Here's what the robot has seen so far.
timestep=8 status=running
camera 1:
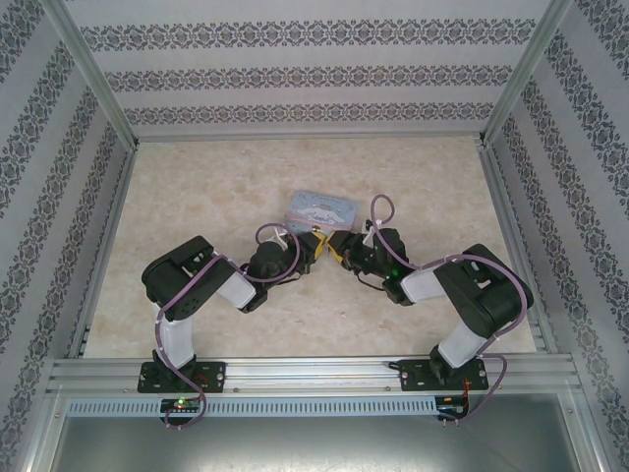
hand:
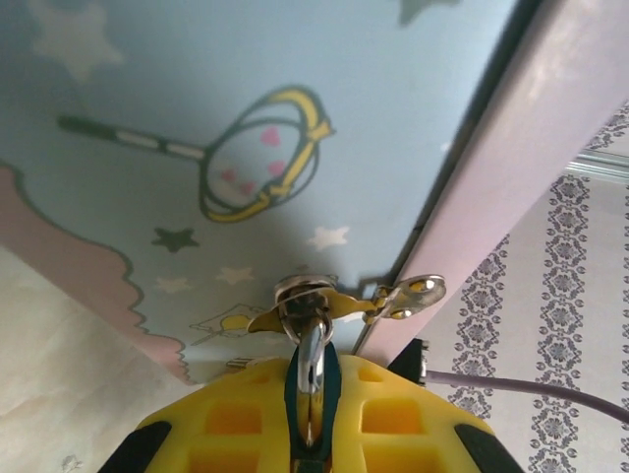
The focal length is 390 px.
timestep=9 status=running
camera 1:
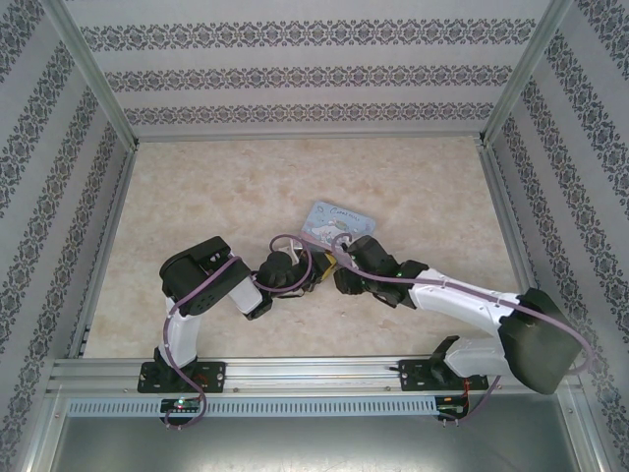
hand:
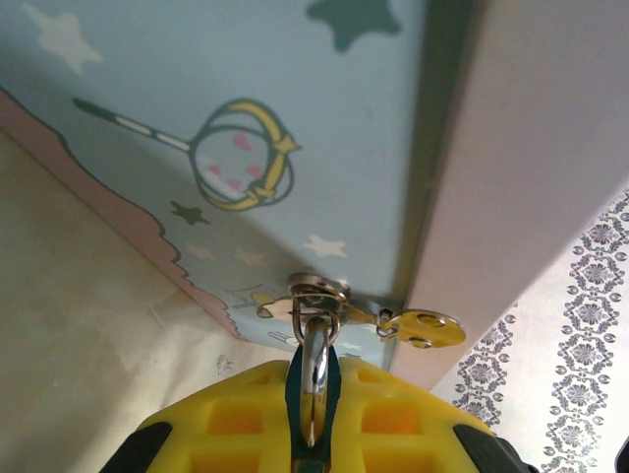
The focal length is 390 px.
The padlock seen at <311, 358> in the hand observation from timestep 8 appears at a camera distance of 0.070 m.
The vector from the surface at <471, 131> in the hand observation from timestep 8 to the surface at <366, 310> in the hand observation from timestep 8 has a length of 0.047 m.
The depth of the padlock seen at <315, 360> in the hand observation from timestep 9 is 0.075 m.
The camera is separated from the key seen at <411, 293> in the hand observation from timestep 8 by 0.077 m.
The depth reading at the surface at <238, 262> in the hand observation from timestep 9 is 0.082 m.
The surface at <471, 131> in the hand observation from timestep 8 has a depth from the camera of 0.047 m.
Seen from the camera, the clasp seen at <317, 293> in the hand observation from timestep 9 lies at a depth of 0.079 m.
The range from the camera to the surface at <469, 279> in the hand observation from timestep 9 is 0.066 m.
